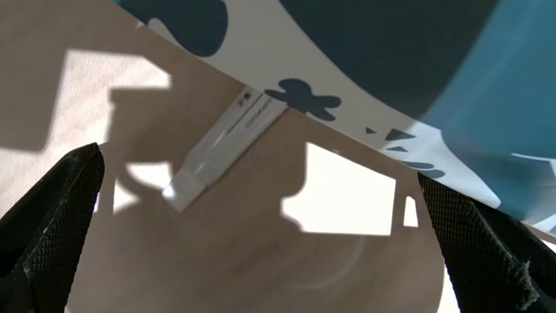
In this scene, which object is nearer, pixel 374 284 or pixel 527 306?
pixel 527 306

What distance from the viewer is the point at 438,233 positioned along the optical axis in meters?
0.11

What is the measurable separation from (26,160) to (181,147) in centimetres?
6.1

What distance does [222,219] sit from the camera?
0.14m

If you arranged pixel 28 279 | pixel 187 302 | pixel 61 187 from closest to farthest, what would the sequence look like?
pixel 28 279 < pixel 61 187 < pixel 187 302

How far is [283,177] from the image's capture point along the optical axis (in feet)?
0.46

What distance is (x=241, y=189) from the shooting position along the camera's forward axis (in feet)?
0.46

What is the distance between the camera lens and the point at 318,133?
0.465 feet

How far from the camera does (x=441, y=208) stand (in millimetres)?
110

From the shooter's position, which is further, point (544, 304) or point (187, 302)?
point (187, 302)

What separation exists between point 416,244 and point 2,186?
0.15m

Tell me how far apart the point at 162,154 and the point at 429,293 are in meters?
0.10

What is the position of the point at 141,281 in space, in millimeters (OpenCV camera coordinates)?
(-48, 44, 139)

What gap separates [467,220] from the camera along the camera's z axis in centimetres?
10.0

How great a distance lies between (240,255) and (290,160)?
0.04m

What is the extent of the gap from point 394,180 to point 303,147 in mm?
32

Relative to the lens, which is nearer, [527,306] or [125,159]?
[527,306]

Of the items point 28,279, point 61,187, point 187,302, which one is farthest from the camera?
point 187,302

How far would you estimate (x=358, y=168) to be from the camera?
14.1 cm

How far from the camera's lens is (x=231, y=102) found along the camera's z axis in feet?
0.47

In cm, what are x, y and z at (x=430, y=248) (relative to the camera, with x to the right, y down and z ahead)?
(5.0, 3.0, 14.2)

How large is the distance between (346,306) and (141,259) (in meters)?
0.07

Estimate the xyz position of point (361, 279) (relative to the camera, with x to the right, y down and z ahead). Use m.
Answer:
(0.028, 0.041, 0.141)
